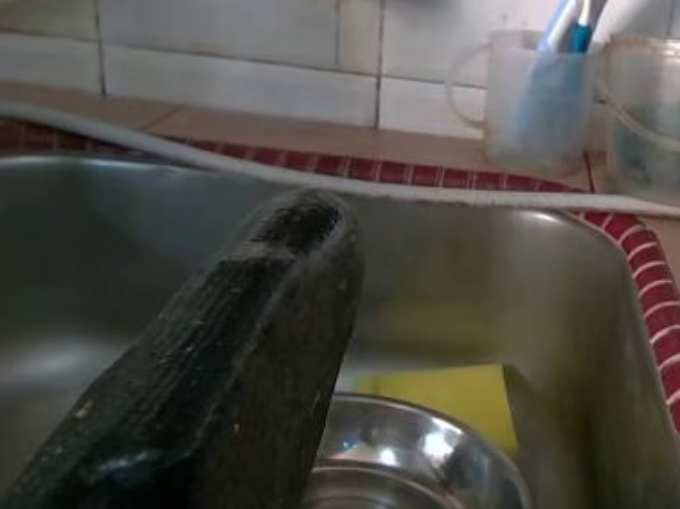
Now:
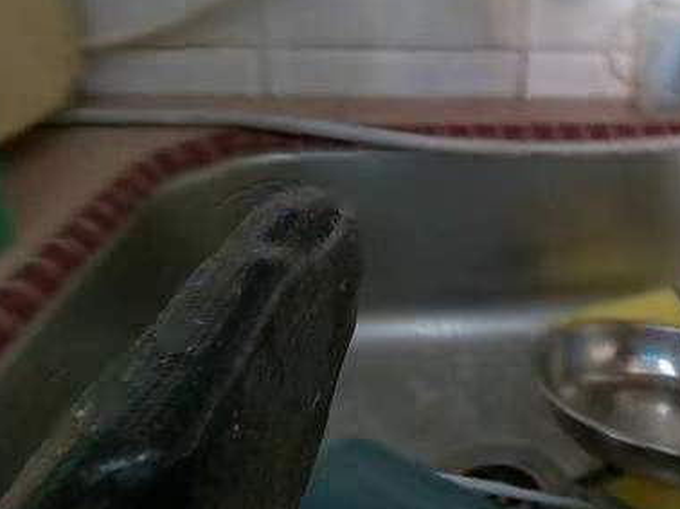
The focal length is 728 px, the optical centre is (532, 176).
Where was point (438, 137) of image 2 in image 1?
[236, 160]
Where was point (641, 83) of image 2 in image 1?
[489, 127]
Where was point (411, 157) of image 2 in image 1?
[205, 178]
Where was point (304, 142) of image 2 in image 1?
[93, 148]
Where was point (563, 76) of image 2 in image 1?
[423, 109]
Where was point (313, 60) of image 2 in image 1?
[150, 62]
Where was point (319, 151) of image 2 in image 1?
[106, 160]
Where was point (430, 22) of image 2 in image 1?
[277, 35]
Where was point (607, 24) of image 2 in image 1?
[473, 57]
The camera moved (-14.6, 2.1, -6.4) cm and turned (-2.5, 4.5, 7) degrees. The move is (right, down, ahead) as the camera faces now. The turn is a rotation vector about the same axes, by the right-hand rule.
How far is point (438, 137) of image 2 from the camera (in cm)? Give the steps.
Match in image 1: (236, 160)
Lens distortion: small
Without the rotation = (236, 160) rotated by (2.5, -4.5, -7) degrees = (165, 168)
Disparity in x = 165 - 438 = -273 px
Pixels from centre = 165 - 532 = -367 px
Depth = (focal length * move right - pixels from centre * move ahead) / disparity = (728 * (-14.6) - (-367) * (-6.4)) / (-273) = (-10628.8 - 2348.8) / (-273) = -12977.6 / (-273) = 47.5 cm
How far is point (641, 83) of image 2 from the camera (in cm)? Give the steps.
Match in image 1: (489, 127)
Lens distortion: small
Without the rotation = (489, 127) rotated by (2.5, -4.5, -7) degrees = (423, 104)
Disparity in x = 423 - 641 = -218 px
Pixels from centre = 423 - 532 = -109 px
Depth = (focal length * move right - pixels from centre * move ahead) / disparity = (728 * (-14.6) - (-109) * (-6.4)) / (-218) = (-10628.8 - 697.6) / (-218) = -11326.4 / (-218) = 52.0 cm
